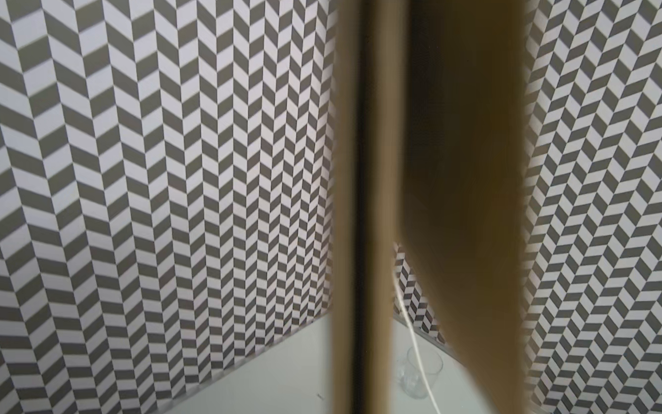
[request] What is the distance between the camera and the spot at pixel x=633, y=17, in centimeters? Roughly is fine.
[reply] 49 centimeters.
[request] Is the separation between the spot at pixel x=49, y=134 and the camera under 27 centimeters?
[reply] no
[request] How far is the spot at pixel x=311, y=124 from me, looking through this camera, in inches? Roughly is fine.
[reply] It's roughly 25 inches from the lens.
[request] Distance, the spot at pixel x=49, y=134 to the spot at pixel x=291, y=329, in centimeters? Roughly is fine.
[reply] approx 58 centimeters
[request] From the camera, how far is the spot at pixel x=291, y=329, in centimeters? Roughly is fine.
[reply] The depth is 79 centimeters.
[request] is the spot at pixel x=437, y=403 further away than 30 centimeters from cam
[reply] yes
